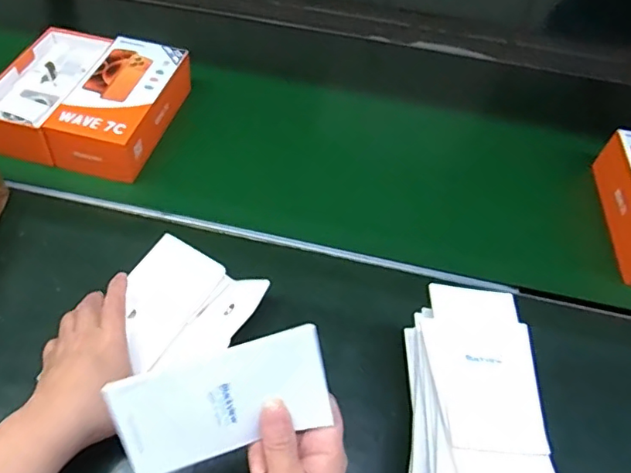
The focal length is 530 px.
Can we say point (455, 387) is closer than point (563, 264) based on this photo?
Yes

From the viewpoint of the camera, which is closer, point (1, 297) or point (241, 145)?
point (1, 297)

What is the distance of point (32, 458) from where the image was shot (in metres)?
0.333

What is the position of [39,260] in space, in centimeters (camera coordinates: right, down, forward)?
(-26.4, 2.3, 48.9)

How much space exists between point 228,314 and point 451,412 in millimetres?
198

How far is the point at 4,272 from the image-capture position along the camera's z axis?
0.482 m

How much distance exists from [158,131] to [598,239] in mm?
490

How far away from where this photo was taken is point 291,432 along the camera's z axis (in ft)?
1.007

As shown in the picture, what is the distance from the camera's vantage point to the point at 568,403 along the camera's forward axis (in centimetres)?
46.9

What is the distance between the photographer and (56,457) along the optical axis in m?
0.342

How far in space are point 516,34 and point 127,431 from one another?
0.790 metres

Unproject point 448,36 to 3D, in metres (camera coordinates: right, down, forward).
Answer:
(0.192, -0.292, 0.815)

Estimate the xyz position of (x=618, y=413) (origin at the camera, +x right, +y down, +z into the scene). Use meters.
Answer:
(0.248, 0.147, 0.463)

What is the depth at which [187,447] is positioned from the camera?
0.987 feet

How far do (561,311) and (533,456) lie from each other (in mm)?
194

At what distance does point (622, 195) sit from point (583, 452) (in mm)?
283

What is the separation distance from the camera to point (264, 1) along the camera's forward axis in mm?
830

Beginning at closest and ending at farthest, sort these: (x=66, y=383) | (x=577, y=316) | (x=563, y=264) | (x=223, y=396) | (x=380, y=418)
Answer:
(x=223, y=396)
(x=66, y=383)
(x=380, y=418)
(x=577, y=316)
(x=563, y=264)

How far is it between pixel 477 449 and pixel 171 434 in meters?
0.195

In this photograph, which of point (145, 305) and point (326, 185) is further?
point (326, 185)

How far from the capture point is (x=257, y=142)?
65.8 centimetres

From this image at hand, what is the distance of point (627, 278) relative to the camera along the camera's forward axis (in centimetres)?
56.3

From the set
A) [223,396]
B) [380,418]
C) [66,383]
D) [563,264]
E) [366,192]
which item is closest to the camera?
[223,396]
